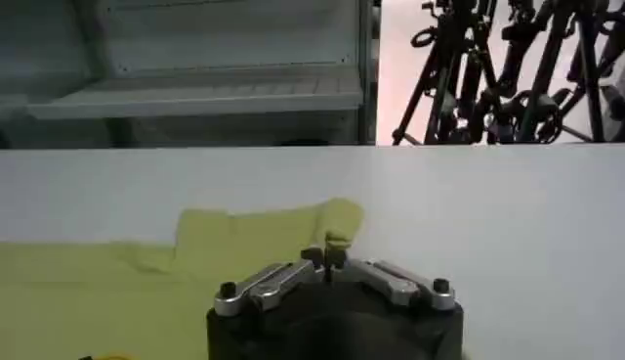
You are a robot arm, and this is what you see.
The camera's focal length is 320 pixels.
Of pixel (159,191) and pixel (42,140), the lower depth value goes to pixel (159,191).
The distance from the camera to pixel (275,96) is 813 millimetres.
Of pixel (105,53) and pixel (257,161), nearest the camera position is pixel (257,161).
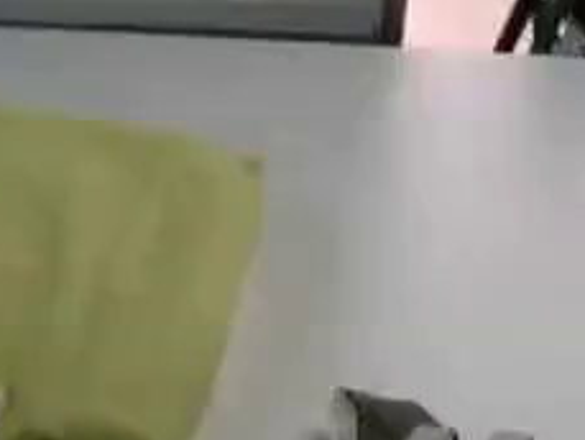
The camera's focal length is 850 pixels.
Of pixel (203,67) and pixel (315,387), the lower depth value goes to pixel (315,387).
The distance from the camera to pixel (570,90) is 536 millimetres.
Of pixel (468,78) and pixel (315,226), nearest the camera position is pixel (315,226).
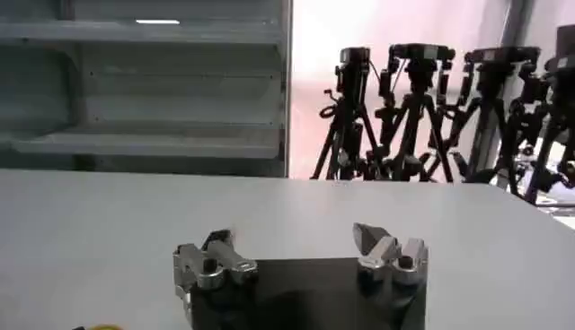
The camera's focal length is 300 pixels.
Of pixel (448,281) and pixel (437,162), the lower depth value goes to pixel (448,281).
The distance from the camera to pixel (290,230) is 376 millimetres.
Of pixel (383,13) and pixel (435,47), nearest the camera position is pixel (435,47).
